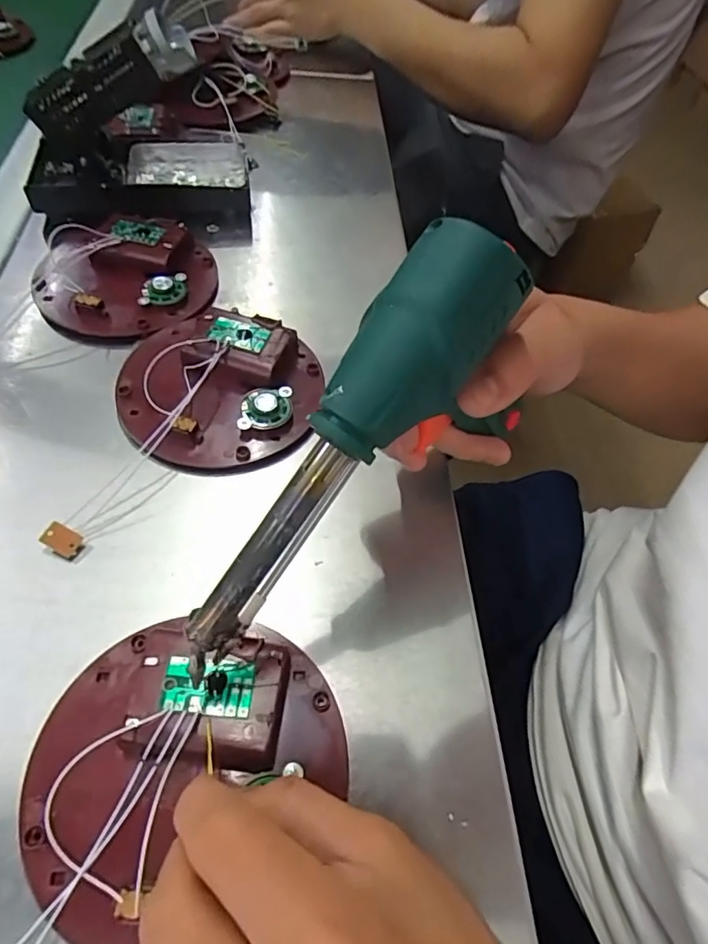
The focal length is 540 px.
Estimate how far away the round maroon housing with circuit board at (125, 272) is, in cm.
37.6
